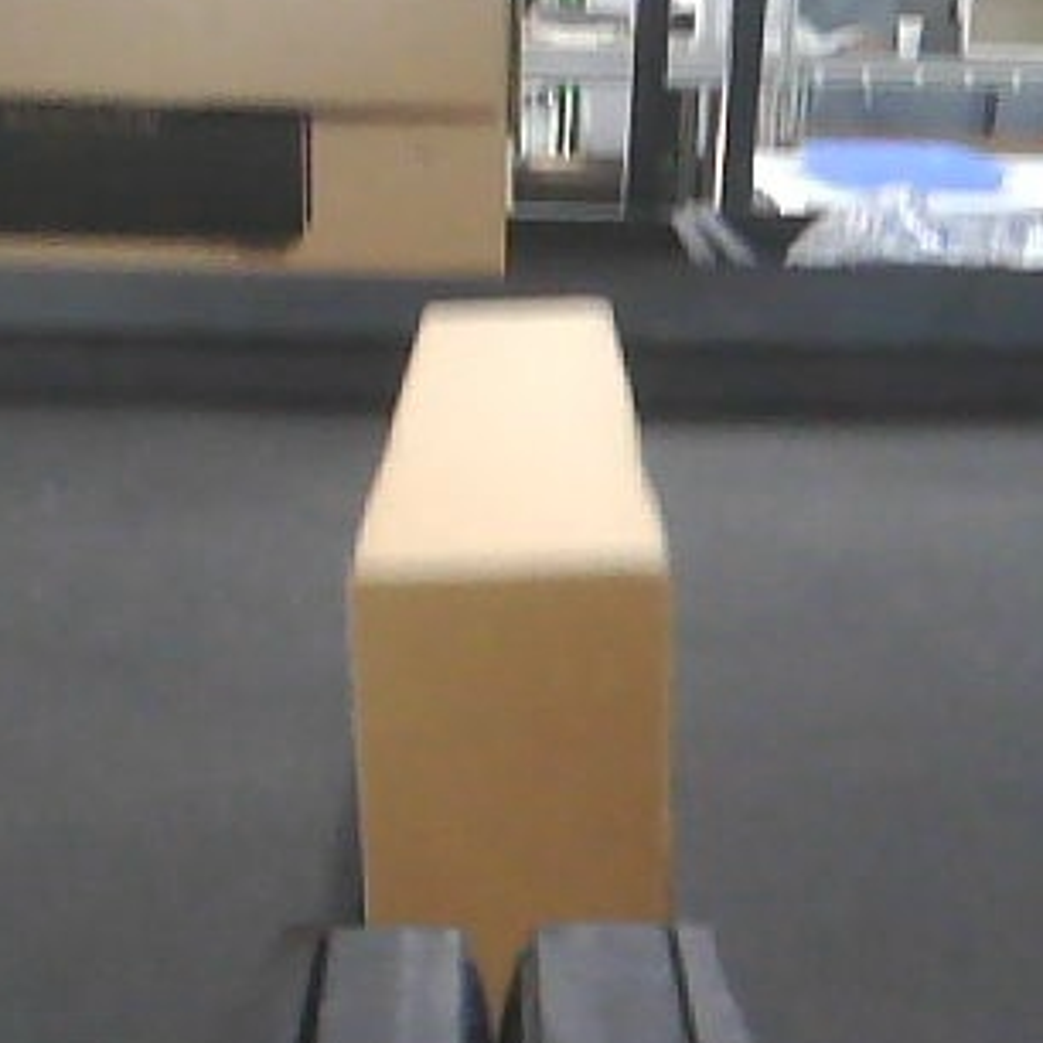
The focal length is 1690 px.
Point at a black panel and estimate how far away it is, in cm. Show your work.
Pixel: (63, 121)
Endpoints: (76, 240), (79, 100)
Size in pixels = sqrt((79 - 76)^2 + (240 - 100)^2) = 140 px
Actual size ≈ 7.5 cm
Distance = focal length * actual size / size in pixels = 1690 * 7.5 / 140 = 90.5 cm
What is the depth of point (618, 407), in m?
0.39
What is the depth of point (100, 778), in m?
0.52
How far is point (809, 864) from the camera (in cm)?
48.1
